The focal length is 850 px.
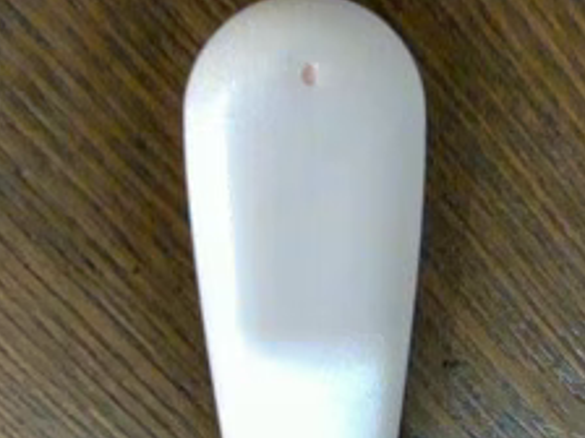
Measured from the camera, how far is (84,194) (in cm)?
8.4

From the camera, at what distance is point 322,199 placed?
7.8 cm

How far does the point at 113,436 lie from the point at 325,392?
0.024 m

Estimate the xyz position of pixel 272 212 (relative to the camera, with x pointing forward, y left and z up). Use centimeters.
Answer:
(7.9, 0.2, 0.1)

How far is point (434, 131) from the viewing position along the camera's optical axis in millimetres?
83

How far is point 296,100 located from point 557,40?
1.03 inches

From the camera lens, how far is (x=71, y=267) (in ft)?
0.282

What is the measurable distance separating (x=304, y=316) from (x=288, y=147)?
0.016 m

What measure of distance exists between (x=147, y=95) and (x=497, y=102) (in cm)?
3.4

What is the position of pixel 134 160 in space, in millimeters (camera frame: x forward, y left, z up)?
(83, 15, 6)

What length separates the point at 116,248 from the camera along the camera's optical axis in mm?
86

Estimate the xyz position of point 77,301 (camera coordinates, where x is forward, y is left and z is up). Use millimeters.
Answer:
(87, 22, -8)

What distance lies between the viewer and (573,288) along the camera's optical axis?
0.285 feet

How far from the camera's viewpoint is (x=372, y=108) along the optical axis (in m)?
0.077

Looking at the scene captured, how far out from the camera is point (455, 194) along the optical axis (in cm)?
8.4

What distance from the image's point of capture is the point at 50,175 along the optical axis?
0.084 metres
